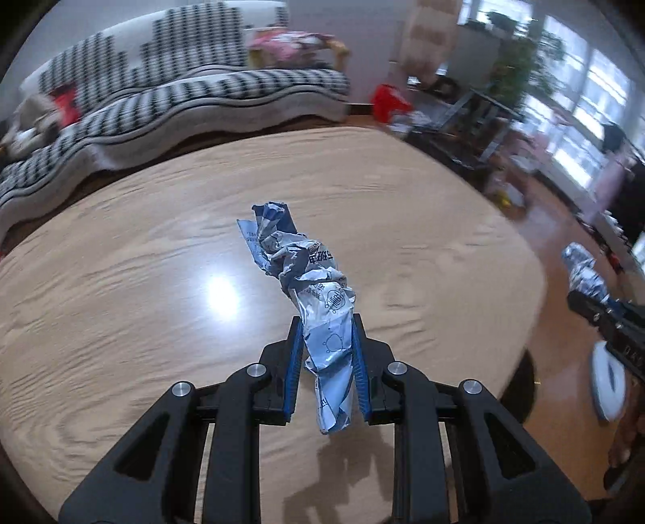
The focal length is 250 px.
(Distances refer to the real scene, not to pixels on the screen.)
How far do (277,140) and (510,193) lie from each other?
1866 millimetres

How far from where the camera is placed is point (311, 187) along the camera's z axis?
32.0cm

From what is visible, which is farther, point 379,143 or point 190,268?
point 379,143

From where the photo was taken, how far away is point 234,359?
17.0 centimetres

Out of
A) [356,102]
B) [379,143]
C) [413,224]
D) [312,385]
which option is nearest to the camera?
[312,385]

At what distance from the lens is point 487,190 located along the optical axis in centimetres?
126.3

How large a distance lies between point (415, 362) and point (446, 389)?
0.419 ft

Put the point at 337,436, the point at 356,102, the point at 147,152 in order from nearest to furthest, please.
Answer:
the point at 337,436, the point at 147,152, the point at 356,102

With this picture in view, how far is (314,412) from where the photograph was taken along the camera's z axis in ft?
0.503

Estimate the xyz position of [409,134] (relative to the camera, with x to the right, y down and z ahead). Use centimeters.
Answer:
(44.6, -66.2, 111.0)

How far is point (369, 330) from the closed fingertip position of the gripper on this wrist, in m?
0.084

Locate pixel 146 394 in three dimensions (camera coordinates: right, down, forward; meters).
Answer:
(-0.138, 0.104, 0.136)

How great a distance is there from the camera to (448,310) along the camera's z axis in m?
0.222

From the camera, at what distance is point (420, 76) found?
5.531 ft

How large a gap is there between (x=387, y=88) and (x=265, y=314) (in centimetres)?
226.1

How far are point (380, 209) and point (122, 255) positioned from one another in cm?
32.1

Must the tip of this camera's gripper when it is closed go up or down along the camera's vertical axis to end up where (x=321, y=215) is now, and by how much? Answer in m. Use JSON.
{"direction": "up", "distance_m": 0.088}

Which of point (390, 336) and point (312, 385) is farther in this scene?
point (390, 336)

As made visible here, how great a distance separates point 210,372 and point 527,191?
6.731ft

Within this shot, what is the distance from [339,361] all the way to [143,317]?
0.607 feet

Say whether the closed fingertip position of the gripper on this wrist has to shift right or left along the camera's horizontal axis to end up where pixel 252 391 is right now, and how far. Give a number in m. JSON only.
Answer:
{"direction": "left", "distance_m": 0.022}

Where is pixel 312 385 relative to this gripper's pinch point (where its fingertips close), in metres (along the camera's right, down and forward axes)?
(-0.008, 0.056, 0.036)

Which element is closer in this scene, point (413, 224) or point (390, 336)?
point (390, 336)

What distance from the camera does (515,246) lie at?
311mm

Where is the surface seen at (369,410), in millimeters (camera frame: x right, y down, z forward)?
(14, 45, 64)

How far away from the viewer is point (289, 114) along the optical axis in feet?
2.658

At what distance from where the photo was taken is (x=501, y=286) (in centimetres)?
25.1
